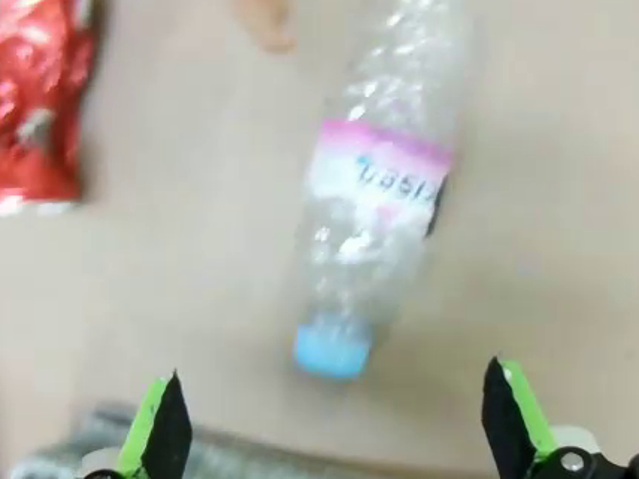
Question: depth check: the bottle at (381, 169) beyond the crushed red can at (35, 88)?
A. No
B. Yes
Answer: A.

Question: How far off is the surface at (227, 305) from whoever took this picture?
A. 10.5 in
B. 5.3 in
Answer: A.

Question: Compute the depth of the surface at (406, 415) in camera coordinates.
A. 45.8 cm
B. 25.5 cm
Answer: B.

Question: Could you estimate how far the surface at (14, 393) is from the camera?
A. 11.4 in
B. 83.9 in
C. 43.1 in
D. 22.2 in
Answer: A.

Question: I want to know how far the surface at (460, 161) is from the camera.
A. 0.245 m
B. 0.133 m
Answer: A.

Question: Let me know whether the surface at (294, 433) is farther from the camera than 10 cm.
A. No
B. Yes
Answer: B.

